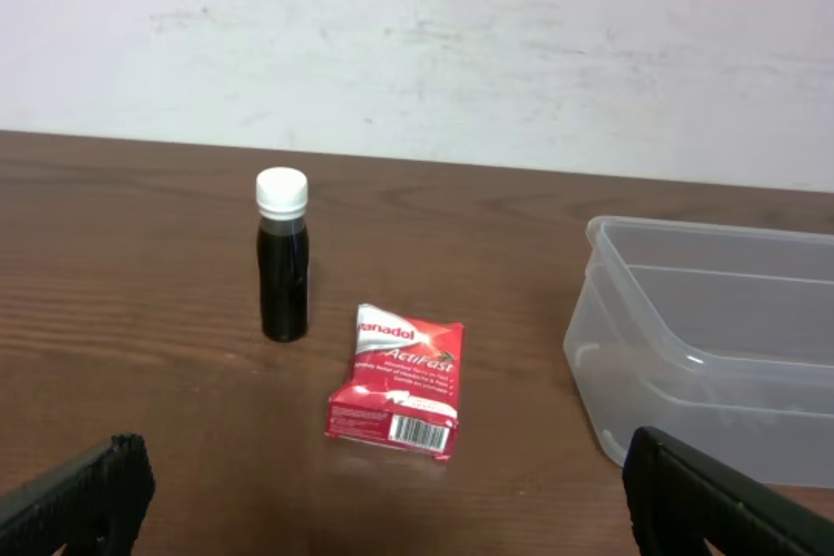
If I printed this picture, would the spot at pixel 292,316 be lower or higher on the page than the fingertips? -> higher
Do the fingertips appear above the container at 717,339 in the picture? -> no
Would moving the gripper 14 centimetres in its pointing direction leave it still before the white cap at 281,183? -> yes
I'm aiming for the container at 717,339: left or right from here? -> right
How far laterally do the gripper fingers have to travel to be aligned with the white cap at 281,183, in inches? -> 2.1 inches left
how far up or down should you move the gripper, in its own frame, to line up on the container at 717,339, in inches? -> 5.2 inches down
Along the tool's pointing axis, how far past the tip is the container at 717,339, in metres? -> about 0.244 metres
